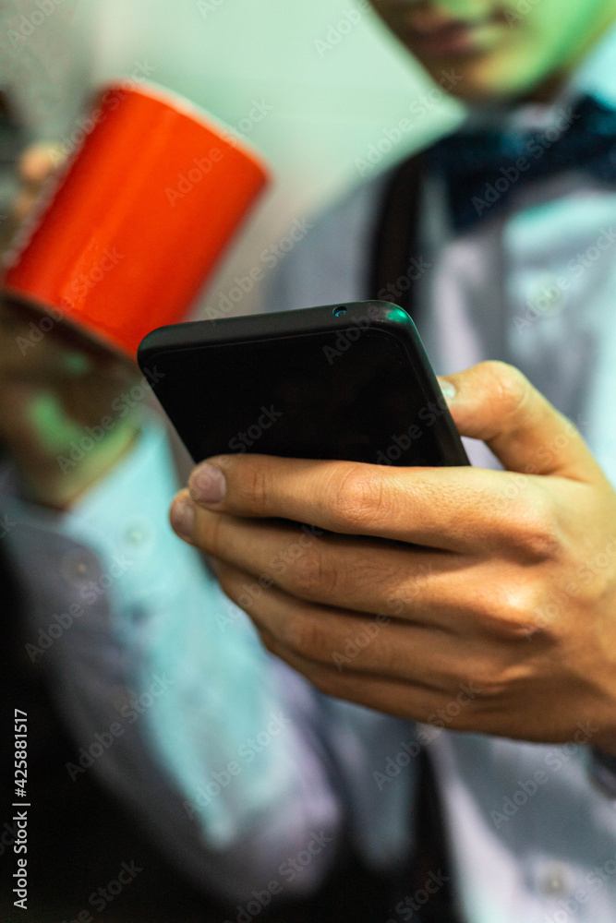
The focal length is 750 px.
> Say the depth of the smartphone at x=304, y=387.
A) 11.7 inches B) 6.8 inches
B
